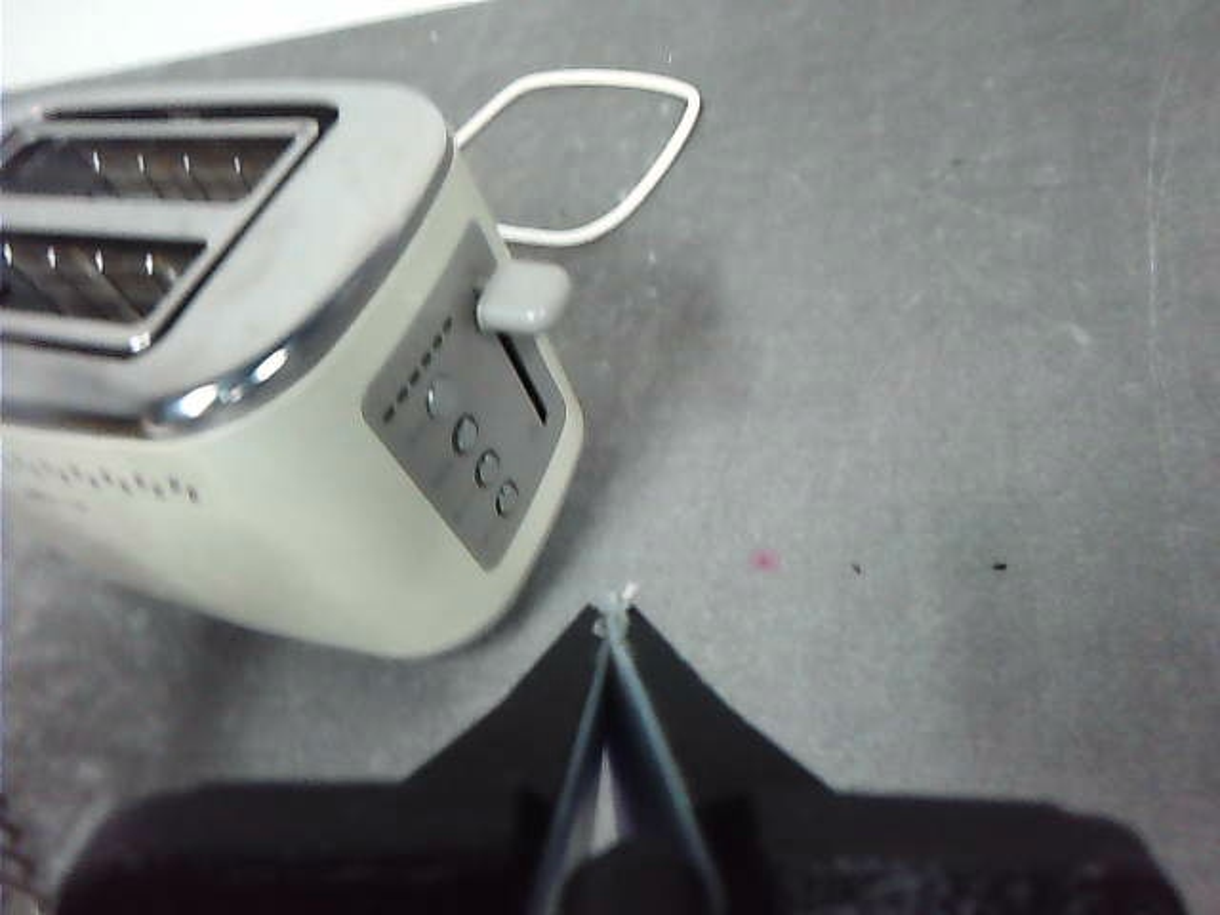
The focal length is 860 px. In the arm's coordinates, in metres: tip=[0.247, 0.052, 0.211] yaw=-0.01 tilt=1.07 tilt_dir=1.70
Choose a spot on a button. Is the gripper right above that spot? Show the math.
Button: pixel (467, 429)
Where the gripper would land: (765, 910)
Offset right in the image ≈ -0.078 m
Offset up in the image ≈ 0.131 m
Image right, in the arm's axes = (cos(yaw), sin(yaw)) = (cos(-0.01), sin(-0.01)) = (1.000, -0.010)
Image up, in the arm's axes = (-sin(yaw), cos(yaw)) = (0.010, 1.000)
Move = offset right × image right + offset up × image up = -0.078 × (1.000, -0.010) + 0.131 × (0.010, 1.000) = (-0.077, 0.132) m
Target = tip + move = (0.247, 0.052) + (-0.077, 0.132) = (0.170, 0.184) m
Length of the move = √((-0.077)² + 0.132²) = 0.153 m
Lined up (within 0.02 m)? 0.153 ≥ 0.02, so no
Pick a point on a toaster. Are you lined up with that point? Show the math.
Toaster: pixel (294, 410)
Where the gripper would land: (765, 910)
Offset right in the image ≈ -0.102 m
Offset up in the image ≈ 0.094 m
Image right, in the arm's axes = (cos(yaw), sin(yaw)) = (cos(-0.01), sin(-0.01)) = (1.000, -0.010)
Image up, in the arm's axes = (-sin(yaw), cos(yaw)) = (0.010, 1.000)
Move = offset right × image right + offset up × image up = -0.102 × (1.000, -0.010) + 0.094 × (0.010, 1.000) = (-0.101, 0.095) m
Target = tip + move = (0.247, 0.052) + (-0.101, 0.095) = (0.146, 0.147) m
Length of the move = √((-0.101)² + 0.095²) = 0.139 m
Lined up (within 0.02 m)? 0.139 ≥ 0.02, so no
